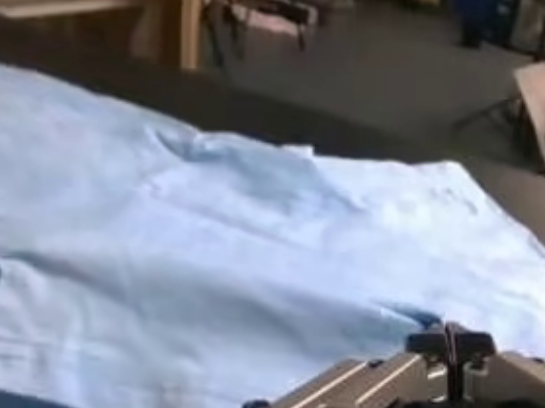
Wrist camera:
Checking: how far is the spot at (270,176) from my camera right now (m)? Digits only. 0.440
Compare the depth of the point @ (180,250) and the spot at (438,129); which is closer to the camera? point @ (180,250)
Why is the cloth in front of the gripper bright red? The cloth isn't red, it's pale blue.
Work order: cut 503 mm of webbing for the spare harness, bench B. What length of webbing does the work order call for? 503 mm
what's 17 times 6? 102
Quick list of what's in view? A large piece of creased fabric, part of a gripper, a dark surface, and some blurry furniture on the floor behind.
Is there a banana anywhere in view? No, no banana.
